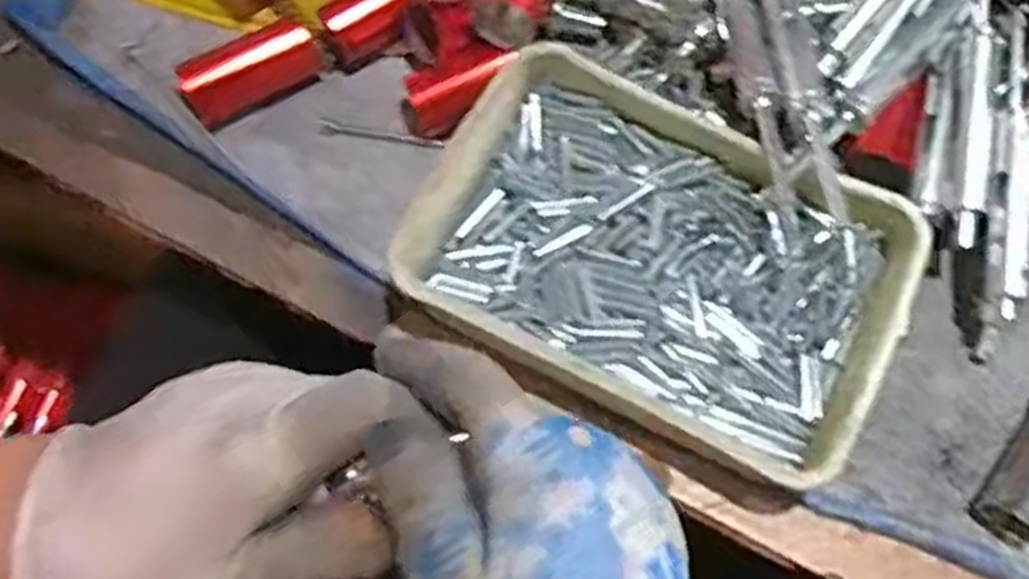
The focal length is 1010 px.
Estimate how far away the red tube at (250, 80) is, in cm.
47.8
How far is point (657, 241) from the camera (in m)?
0.42
